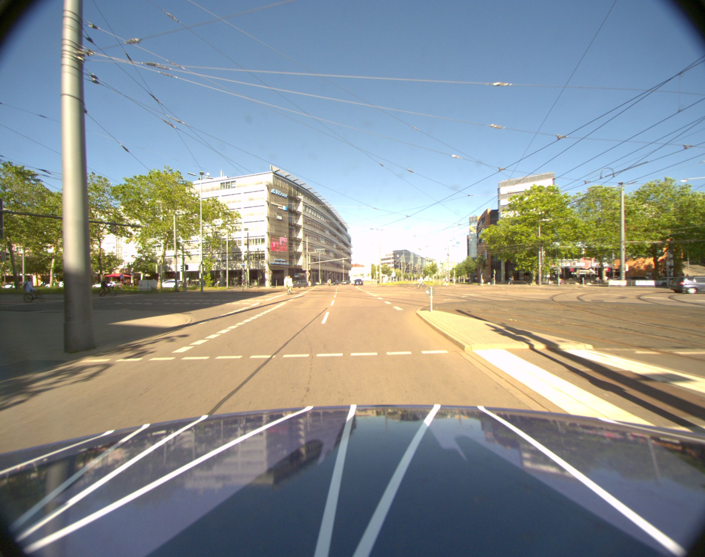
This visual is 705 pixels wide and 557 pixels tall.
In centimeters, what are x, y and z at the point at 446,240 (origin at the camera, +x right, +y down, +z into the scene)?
(1235, -537, 3298)

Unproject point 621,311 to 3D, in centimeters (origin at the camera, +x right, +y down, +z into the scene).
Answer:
(1193, 136, 1105)

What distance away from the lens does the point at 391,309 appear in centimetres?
1272

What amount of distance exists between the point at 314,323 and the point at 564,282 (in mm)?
64482

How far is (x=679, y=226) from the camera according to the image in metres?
42.8

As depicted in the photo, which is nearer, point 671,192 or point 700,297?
point 700,297

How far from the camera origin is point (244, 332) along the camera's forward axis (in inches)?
326

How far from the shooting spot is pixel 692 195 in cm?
4310

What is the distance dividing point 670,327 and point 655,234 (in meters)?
57.2

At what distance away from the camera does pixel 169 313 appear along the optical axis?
13.6 m

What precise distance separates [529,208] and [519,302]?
44.2 meters

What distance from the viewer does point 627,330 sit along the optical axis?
7236 mm

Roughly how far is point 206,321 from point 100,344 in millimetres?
3858

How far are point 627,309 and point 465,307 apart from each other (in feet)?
22.9

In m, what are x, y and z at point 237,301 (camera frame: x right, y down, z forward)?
(-8.93, 1.55, 19.02)

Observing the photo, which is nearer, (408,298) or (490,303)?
(490,303)

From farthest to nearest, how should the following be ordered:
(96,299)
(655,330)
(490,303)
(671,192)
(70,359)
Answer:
(671,192) > (96,299) > (490,303) > (655,330) > (70,359)

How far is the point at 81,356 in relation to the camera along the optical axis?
19.1 feet

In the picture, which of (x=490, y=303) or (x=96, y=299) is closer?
(x=490, y=303)

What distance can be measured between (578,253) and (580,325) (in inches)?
2097

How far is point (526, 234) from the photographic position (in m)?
48.4

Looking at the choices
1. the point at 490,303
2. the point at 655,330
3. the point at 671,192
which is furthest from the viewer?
the point at 671,192

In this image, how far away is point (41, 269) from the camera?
5769cm
